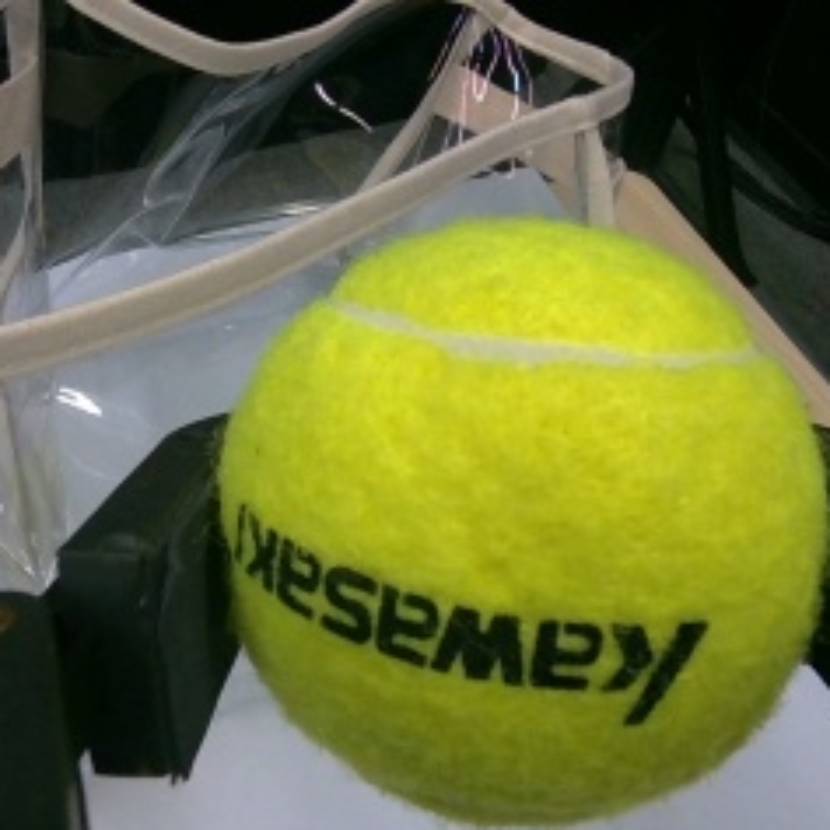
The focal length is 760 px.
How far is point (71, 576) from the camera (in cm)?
6.8
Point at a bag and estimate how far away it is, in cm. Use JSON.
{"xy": [29, 337], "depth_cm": 13.5}
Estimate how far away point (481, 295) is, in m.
0.070
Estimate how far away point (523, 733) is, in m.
0.066
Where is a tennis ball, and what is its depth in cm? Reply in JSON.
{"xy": [527, 492], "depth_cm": 6.2}
